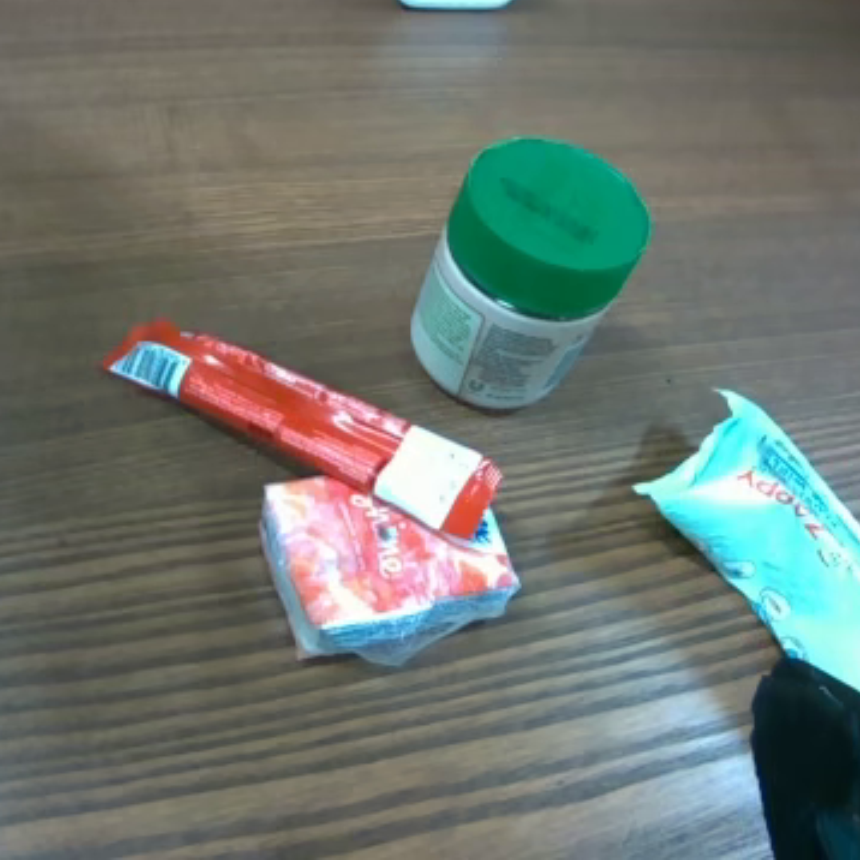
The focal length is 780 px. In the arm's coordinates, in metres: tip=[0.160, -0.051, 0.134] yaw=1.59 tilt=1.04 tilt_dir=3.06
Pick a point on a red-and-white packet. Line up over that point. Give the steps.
Red-and-white packet: pixel (392, 460)
Spot straight below the gripper: (263, 834)
Gap right in the picture ≈ 0.032 m
Gap up in the picture ≈ 0.105 m
Picture right, in the arm's axes = (cos(yaw), sin(yaw)) = (cos(1.59), sin(1.59)) = (-0.019, 1.000)
Picture up, in the arm's axes = (-sin(yaw), cos(yaw)) = (-1.000, -0.019)
Move = gap right × picture right + gap up × picture up = 0.032 × (-0.019, 1.000) + 0.105 × (-1.000, -0.019) = (-0.106, 0.030) m
Goal = tip + move = (0.160, -0.051) + (-0.106, 0.030) = (0.054, -0.021) m
Length of the move = √((-0.106)² + 0.030²) = 0.110 m
Lined up before moving (within 0.02 m)? 0.110 ≥ 0.02, so no
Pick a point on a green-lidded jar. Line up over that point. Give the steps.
Green-lidded jar: pixel (548, 231)
Spot straight below the gripper: (263, 834)
Gap right in the picture ≈ 0.075 m
Gap up in the picture ≈ 0.170 m
Picture right, in the arm's axes = (cos(yaw), sin(yaw)) = (cos(1.59), sin(1.59)) = (-0.019, 1.000)
Picture up, in the arm's axes = (-sin(yaw), cos(yaw)) = (-1.000, -0.019)
Move = gap right × picture right + gap up × picture up = 0.075 × (-0.019, 1.000) + 0.170 × (-1.000, -0.019) = (-0.171, 0.072) m
Goal = tip + move = (0.160, -0.051) + (-0.171, 0.072) = (-0.011, 0.021) m
Length of the move = √((-0.171)² + 0.072²) = 0.186 m
Lined up before moving (within 0.02 m)? 0.186 ≥ 0.02, so no
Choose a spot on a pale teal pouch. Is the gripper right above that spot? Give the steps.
Pale teal pouch: pixel (841, 604)
Spot straight below the gripper: (263, 834)
Gap right in the picture ≈ 0.195 m
Gap up in the picture ≈ 0.073 m
Picture right, in the arm's axes = (cos(yaw), sin(yaw)) = (cos(1.59), sin(1.59)) = (-0.019, 1.000)
Picture up, in the arm's axes = (-sin(yaw), cos(yaw)) = (-1.000, -0.019)
Move = gap right × picture right + gap up × picture up = 0.195 × (-0.019, 1.000) + 0.073 × (-1.000, -0.019) = (-0.077, 0.194) m
Goal = tip + move = (0.160, -0.051) + (-0.077, 0.194) = (0.083, 0.143) m
Length of the move = √((-0.077)² + 0.194²) = 0.209 m
Lined up (within 0.02 m)? 0.209 ≥ 0.02, so no
